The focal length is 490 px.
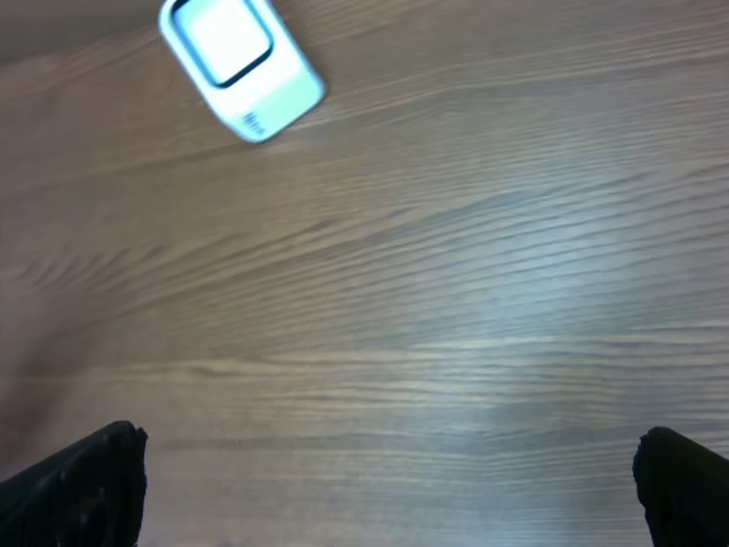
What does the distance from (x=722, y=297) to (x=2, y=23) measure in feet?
2.548

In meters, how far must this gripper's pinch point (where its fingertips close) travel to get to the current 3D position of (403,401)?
0.327

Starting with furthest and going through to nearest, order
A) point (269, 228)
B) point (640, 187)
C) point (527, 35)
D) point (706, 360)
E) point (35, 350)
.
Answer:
1. point (35, 350)
2. point (269, 228)
3. point (527, 35)
4. point (640, 187)
5. point (706, 360)

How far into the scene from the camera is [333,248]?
45.2 centimetres

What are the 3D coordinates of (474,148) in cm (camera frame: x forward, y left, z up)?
(41.9, -9.6, 10.8)

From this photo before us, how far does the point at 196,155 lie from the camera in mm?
517

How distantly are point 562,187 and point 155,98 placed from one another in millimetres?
432

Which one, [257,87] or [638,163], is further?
[257,87]

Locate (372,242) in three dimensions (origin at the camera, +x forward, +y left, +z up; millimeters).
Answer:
(439, -8, 28)

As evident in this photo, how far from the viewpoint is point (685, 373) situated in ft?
1.126

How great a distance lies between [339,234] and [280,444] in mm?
195

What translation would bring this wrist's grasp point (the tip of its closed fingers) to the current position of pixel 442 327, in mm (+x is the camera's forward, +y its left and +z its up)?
(314, -59, -11)

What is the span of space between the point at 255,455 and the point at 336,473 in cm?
7.9

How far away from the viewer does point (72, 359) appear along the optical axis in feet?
1.763

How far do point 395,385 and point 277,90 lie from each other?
0.276 m

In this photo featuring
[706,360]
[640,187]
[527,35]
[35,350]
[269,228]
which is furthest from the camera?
[35,350]

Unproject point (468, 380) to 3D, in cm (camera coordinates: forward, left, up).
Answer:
(39.7, -8.5, -8.7)

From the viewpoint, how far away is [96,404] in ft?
1.705

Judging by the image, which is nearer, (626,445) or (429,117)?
(626,445)

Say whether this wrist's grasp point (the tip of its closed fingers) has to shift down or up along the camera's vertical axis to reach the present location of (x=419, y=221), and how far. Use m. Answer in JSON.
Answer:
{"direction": "up", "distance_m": 0.080}

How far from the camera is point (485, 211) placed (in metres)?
0.409

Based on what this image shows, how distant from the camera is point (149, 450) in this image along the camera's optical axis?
1.614 ft

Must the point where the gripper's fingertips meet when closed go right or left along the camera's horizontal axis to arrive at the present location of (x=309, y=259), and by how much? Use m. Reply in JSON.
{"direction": "left", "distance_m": 0.057}

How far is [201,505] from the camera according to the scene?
46.6 cm

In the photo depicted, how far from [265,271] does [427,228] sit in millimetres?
160

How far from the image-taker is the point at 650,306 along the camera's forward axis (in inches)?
14.04

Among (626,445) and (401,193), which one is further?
(401,193)
